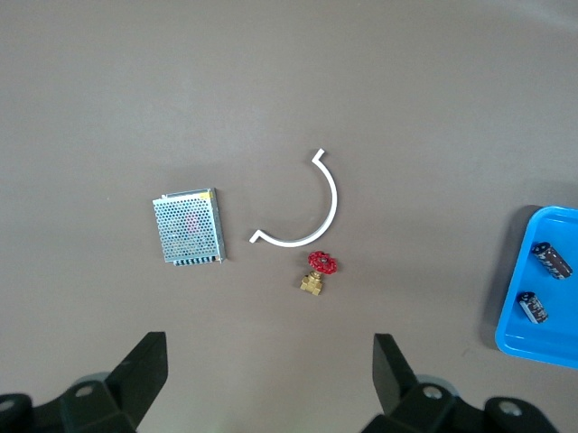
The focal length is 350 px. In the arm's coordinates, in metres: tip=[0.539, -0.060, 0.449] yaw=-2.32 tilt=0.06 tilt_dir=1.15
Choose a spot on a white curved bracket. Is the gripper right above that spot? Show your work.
White curved bracket: pixel (290, 244)
Spot straight below the gripper: (301, 227)
Gap right in the image ~ -0.018 m
Gap up in the image ~ -0.025 m
Image right, in the arm's axes = (cos(yaw), sin(yaw)) = (cos(-2.32), sin(-2.32)) = (-0.681, -0.732)
Image up, in the arm's axes = (-sin(yaw), cos(yaw)) = (0.732, -0.681)
Move = gap right * image right + gap up * image up = -0.018 * (-0.681, -0.732) + (-0.025) * (0.732, -0.681) = (-0.006, 0.030) m
Target = tip + move = (0.539, -0.060) + (-0.006, 0.030) = (0.533, -0.030) m
Length of the move = sqrt((-0.006)**2 + 0.030**2) = 0.031 m
Lined up (within 0.02 m)? 0.031 >= 0.02, so no
